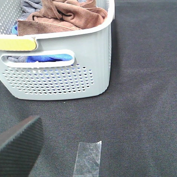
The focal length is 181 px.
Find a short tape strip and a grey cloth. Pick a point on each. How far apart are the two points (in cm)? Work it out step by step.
Short tape strip: at (89, 156), depth ~ 34.3 cm
Grey cloth: at (32, 6), depth ~ 53.7 cm
Difference in the image plane ~ 40.9 cm
Depth difference = 53.7 - 34.3 = 19.4 cm
Straight-line distance = sqrt(difference in the image plane**2 + depth difference**2) = sqrt(40.9**2 + 19.4**2) = 45.3 cm
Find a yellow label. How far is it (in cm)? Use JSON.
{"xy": [16, 43], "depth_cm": 27.3}
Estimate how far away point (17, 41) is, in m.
0.270
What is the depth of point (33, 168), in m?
0.330
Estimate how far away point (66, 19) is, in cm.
50.5
